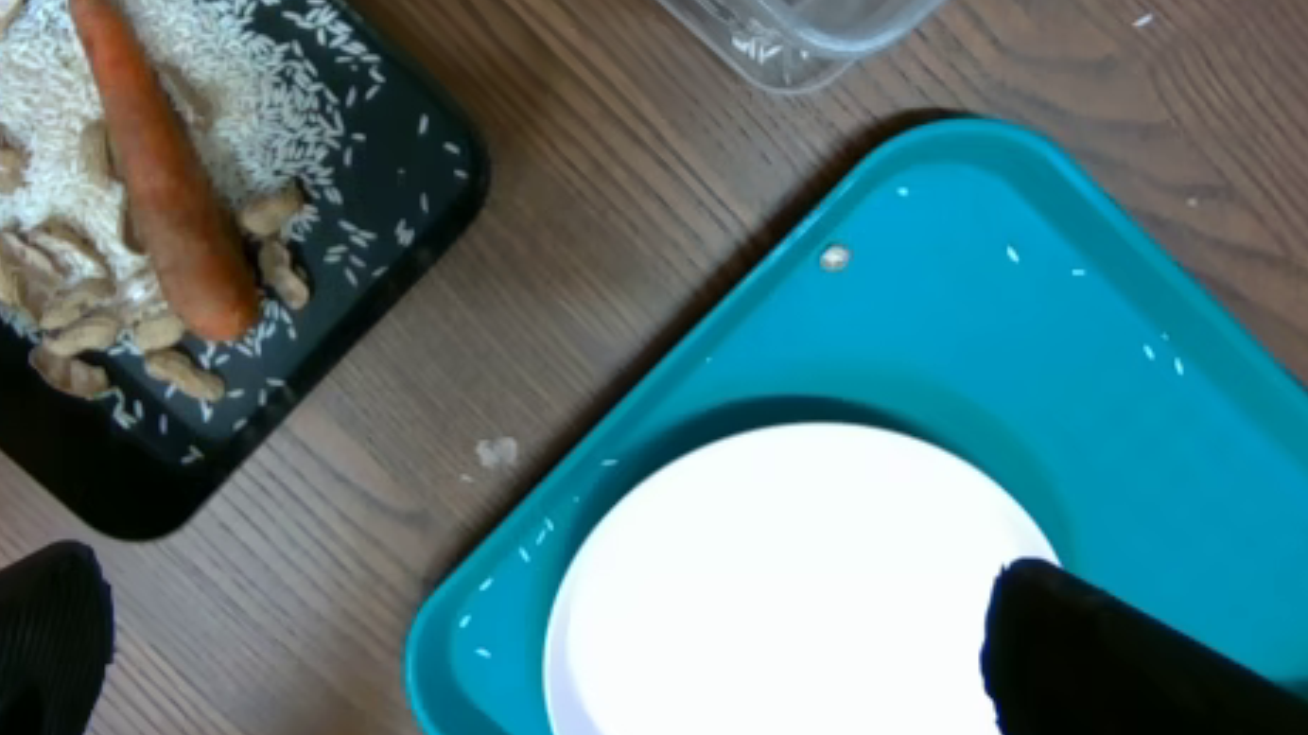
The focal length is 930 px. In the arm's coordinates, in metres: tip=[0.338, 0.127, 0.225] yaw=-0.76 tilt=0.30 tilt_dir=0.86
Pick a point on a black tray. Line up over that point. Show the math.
Black tray: at (384, 183)
Where the gripper would land: (558, 264)
Error right in the picture ≈ -0.061 m
Error up in the picture ≈ 0.028 m
Picture right, in the arm's axes = (cos(yaw), sin(yaw)) = (cos(-0.76), sin(-0.76)) = (0.725, -0.689)
Picture up, in the arm's axes = (-sin(yaw), cos(yaw)) = (0.689, 0.725)
Move = error right × picture right + error up × picture up = -0.061 × (0.725, -0.689) + 0.028 × (0.689, 0.725) = (-0.025, 0.062) m
Target = tip + move = (0.338, 0.127) + (-0.025, 0.062) = (0.313, 0.189) m
Length of the move = √((-0.025)² + 0.062²) = 0.067 m
Lined up before the move (within 0.02 m)? 0.067 ≥ 0.02, so no
